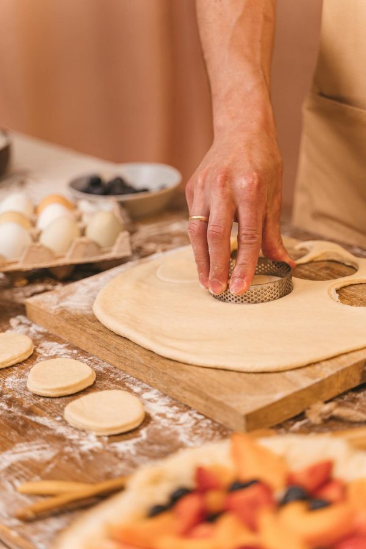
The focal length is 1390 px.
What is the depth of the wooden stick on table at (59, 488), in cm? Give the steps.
Edges: (17, 488), (91, 488)
Real size ≈ 5.8 cm
Size in pixels = 91 - 17 = 74 px
Depth = focal length × real size / size in pixels = 1390 × 5.8 / 74 = 108.9 cm
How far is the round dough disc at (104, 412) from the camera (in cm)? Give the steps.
Edges: (64, 419), (143, 407)
Real size ≈ 6.7 cm
Size in pixels = √((143 - 64)² + (419 - 407)²) = 80 px
Depth = focal length × real size / size in pixels = 1390 × 6.7 / 80 = 116.4 cm
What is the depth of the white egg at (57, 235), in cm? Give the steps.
Edges: (74, 217), (48, 248)
Real size ≈ 4.1 cm
Size in pixels = √((74 - 48)² + (248 - 217)²) = 40 px
Depth = focal length × real size / size in pixels = 1390 × 4.1 / 40 = 142.5 cm
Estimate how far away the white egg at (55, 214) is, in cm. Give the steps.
Edges: (36, 227), (68, 208)
Real size ≈ 3.9 cm
Size in pixels = √((68 - 36)² + (227 - 208)²) = 37 px
Depth = focal length × real size / size in pixels = 1390 × 3.9 / 37 = 146.5 cm
